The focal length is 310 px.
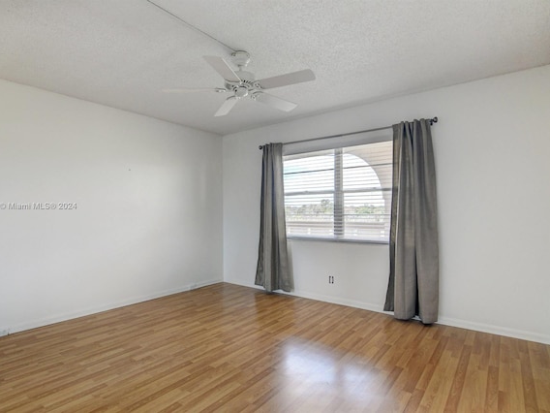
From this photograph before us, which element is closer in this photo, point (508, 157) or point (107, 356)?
point (107, 356)

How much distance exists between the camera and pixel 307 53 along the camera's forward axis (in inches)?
110

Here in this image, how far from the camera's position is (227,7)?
212 cm

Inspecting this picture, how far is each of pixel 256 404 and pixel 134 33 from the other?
2.90 m

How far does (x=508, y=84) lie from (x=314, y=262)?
10.2 ft

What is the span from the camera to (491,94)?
3.42 m

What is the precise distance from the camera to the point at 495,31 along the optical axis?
253 centimetres

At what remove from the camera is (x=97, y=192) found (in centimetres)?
403

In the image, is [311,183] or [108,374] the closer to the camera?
[108,374]

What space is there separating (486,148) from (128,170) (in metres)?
4.48

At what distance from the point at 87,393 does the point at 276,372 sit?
142cm

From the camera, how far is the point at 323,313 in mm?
4028

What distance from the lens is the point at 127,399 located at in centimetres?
215

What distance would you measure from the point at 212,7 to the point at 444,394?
3178mm

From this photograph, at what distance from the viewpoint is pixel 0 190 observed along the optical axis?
3.22 m

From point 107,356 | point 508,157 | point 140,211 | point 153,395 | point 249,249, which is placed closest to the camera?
point 153,395

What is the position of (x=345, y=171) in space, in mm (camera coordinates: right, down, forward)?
(983, -499, 4423)

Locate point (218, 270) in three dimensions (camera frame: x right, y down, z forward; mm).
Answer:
(-1059, 1196, 5743)

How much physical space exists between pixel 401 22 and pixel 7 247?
4346 millimetres

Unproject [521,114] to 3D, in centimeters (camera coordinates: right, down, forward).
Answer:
(250, -93, 326)

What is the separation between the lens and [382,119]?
4112 mm

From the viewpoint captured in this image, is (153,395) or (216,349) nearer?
(153,395)

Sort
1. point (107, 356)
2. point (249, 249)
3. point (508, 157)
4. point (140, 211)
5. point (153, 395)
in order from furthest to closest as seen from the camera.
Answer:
1. point (249, 249)
2. point (140, 211)
3. point (508, 157)
4. point (107, 356)
5. point (153, 395)
